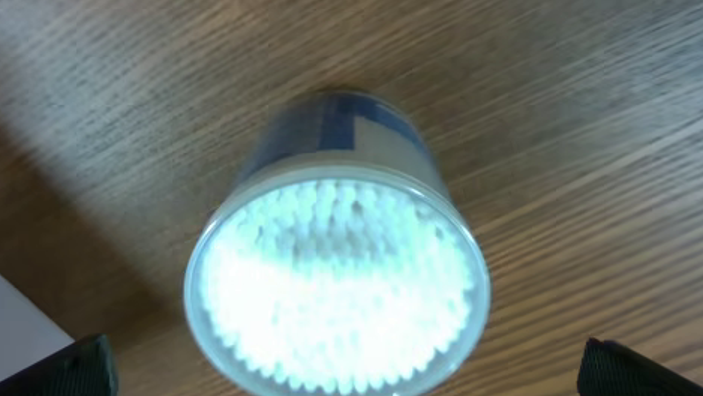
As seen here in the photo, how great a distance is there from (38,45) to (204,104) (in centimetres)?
6.2

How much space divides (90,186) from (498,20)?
175 mm

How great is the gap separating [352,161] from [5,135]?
6.18 inches

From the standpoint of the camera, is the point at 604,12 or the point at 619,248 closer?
the point at 604,12

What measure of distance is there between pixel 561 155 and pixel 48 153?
0.208 metres

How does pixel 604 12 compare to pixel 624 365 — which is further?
pixel 604 12

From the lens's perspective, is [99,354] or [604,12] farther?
[604,12]

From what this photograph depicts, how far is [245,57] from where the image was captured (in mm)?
179

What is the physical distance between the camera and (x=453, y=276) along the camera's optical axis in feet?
0.417

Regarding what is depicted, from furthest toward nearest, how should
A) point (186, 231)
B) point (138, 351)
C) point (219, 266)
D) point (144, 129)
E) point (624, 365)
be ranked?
point (138, 351)
point (186, 231)
point (144, 129)
point (219, 266)
point (624, 365)

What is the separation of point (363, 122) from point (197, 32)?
0.240 feet

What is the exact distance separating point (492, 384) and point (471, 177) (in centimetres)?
12.5

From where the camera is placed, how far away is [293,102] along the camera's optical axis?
0.612 feet

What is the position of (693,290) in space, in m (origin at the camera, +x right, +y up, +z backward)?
(0.165, -0.044, -0.232)

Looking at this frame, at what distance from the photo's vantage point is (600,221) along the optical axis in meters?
0.212

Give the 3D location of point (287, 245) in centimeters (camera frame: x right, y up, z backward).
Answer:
(-1.6, -1.2, -12.3)

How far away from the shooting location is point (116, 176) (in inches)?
7.90

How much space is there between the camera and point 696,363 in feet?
0.837

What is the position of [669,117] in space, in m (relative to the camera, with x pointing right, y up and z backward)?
(0.127, 0.032, -0.190)

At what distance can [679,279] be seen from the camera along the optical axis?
0.228 metres

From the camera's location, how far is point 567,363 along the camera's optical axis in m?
0.254

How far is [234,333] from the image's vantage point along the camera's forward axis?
0.134 m

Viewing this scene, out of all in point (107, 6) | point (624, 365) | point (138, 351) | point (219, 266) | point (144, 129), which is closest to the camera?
point (624, 365)
